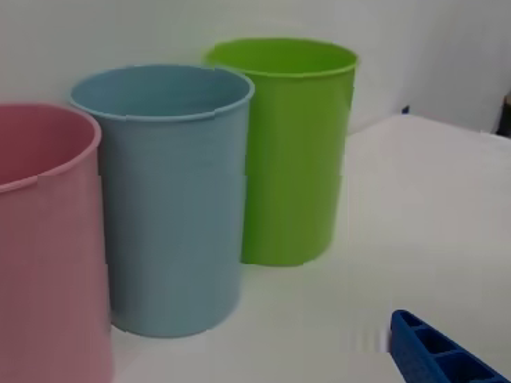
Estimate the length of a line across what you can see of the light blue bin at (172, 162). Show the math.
Physical size ≈ 26.8 cm
Opposite edges: (162, 65), (162, 336)
Size in the image = 336 − 65 = 271 px
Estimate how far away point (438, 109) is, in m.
1.186
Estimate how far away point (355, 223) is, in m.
0.698
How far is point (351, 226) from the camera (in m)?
0.691
